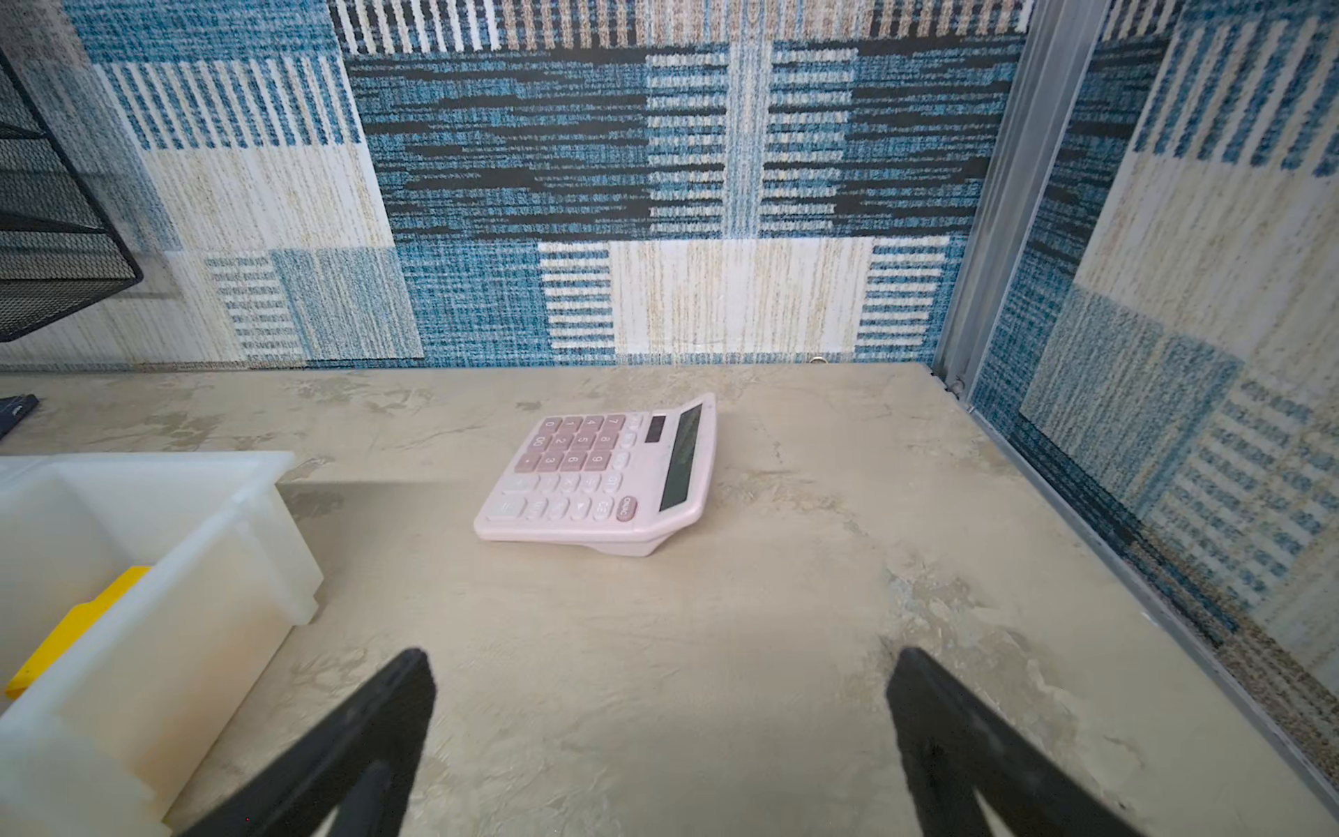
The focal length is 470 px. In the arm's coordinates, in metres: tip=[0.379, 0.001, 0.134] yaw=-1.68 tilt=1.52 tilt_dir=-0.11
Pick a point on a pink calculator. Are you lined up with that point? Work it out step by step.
Pink calculator: at (602, 478)
Where the gripper would land if lowered straight down: below the picture
Error right in the picture ≈ -0.037 m
Error up in the picture ≈ 0.181 m
Picture right, in the arm's axes = (cos(yaw), sin(yaw)) = (cos(-1.68), sin(-1.68)) = (-0.109, -0.994)
Picture up, in the arm's axes = (-sin(yaw), cos(yaw)) = (0.994, -0.109)
Move = error right · picture right + error up · picture up = -0.037 · (-0.109, -0.994) + 0.181 · (0.994, -0.109) = (0.184, 0.017) m
Goal = tip + move = (0.379, 0.001) + (0.184, 0.017) = (0.563, 0.018) m
Distance to move = √(0.184² + 0.017²) = 0.185 m
Lined up (within 0.02 m)? 0.185 ≥ 0.02, so no
